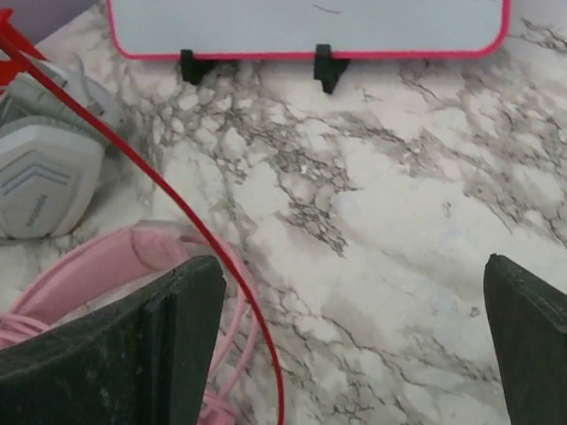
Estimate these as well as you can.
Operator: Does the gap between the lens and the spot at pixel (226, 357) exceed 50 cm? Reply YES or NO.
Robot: NO
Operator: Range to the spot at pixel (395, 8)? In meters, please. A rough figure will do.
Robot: It's 0.41 m away.
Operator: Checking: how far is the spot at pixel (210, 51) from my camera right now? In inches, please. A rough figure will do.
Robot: It's about 20 in away.
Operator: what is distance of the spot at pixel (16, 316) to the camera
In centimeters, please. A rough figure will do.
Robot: Looks like 36 cm.
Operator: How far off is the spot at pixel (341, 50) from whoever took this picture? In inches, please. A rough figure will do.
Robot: About 17 in from the camera.
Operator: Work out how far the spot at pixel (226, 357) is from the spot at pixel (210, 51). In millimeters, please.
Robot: Somewhere around 298 mm.
